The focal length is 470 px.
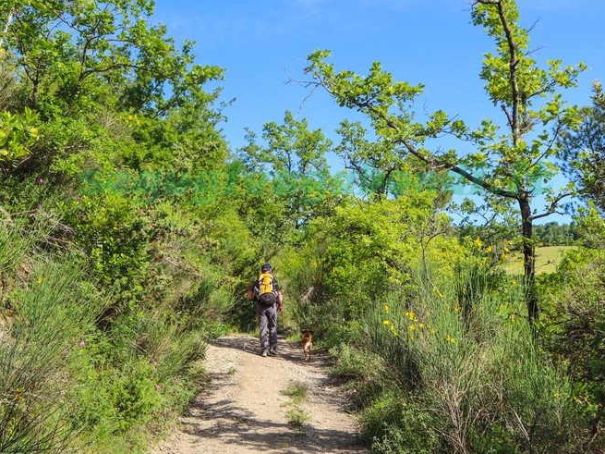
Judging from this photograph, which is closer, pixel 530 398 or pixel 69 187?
pixel 530 398

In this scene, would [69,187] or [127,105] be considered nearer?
[69,187]

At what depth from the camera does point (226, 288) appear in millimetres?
11387

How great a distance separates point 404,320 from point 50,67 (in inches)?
284

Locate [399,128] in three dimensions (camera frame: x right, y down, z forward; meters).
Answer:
(1.25, -1.28, 6.01)

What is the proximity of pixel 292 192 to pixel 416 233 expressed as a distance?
16.7m

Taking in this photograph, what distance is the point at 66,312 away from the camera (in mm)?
4942

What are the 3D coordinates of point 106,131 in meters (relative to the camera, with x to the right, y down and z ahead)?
(-3.68, -1.79, 8.79)

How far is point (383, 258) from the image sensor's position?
10.5m

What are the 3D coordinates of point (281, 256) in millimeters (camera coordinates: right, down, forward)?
(-924, 1290, 20324)

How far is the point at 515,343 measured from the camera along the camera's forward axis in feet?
16.0

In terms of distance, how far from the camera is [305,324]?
15647 millimetres

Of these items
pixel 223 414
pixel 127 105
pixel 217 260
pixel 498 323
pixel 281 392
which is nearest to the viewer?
pixel 498 323

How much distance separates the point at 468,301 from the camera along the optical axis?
6.11 m

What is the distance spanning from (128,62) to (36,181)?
356 cm

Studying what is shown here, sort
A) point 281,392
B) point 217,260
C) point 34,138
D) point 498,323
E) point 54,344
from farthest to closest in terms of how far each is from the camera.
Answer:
1. point 217,260
2. point 281,392
3. point 498,323
4. point 54,344
5. point 34,138

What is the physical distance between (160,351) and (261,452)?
7.10 feet

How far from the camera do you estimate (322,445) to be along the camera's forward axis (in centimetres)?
595

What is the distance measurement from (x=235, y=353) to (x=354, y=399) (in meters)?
3.80

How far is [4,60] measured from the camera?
27.8 feet

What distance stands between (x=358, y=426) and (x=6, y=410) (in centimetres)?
447

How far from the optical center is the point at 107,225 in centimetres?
679

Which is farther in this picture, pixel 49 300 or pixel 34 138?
pixel 49 300
